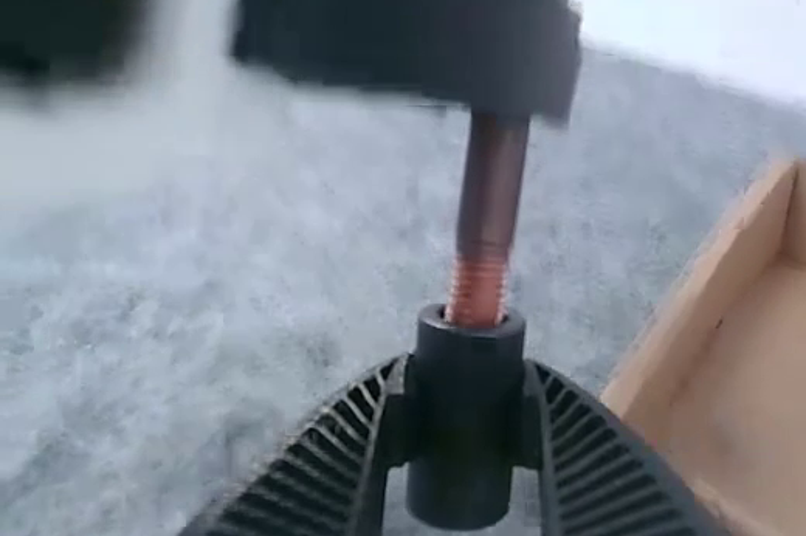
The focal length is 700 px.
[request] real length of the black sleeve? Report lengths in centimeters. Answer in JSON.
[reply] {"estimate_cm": 3.4}
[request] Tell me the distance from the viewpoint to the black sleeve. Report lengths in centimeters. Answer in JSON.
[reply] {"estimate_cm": 11.2}
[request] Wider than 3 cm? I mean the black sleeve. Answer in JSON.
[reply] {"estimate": false}
